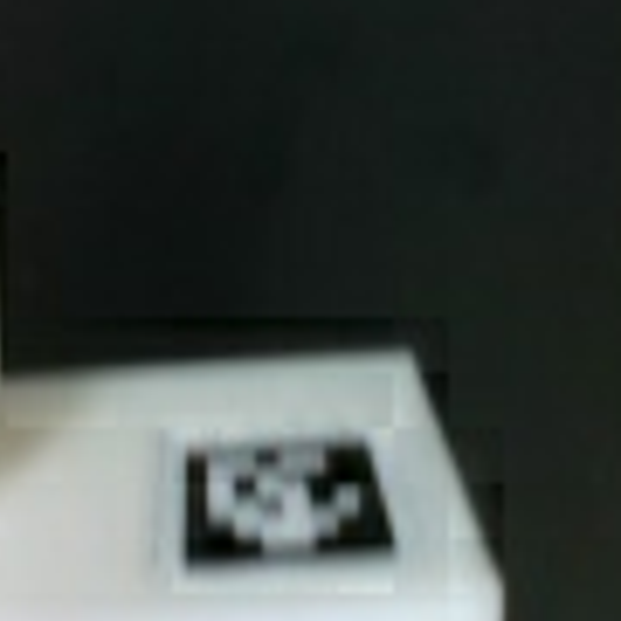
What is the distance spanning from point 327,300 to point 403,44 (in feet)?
0.09

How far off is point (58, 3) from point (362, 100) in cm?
4.9

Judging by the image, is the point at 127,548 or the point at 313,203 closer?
the point at 127,548

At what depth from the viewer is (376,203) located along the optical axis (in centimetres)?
18.0

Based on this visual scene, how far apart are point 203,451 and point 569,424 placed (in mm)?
94

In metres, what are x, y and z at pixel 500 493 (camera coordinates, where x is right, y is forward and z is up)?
(0.033, 0.190, -0.018)

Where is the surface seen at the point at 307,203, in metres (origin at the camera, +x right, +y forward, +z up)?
(-0.001, 0.178, 0.010)

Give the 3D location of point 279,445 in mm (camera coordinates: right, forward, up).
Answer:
(-3, 115, -8)

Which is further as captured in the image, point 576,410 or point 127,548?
point 576,410

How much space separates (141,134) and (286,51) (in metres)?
0.02

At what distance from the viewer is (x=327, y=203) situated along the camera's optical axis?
179mm

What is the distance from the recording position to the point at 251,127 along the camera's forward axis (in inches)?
6.91

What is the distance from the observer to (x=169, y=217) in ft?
0.58

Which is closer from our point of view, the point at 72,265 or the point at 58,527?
the point at 58,527

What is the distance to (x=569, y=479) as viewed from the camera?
7.52 inches

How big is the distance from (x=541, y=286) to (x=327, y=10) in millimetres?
45

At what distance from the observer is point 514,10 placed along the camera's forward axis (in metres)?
0.18

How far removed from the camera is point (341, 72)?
17.5 centimetres

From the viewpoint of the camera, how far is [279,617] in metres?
0.09

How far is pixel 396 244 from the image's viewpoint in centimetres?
18.1
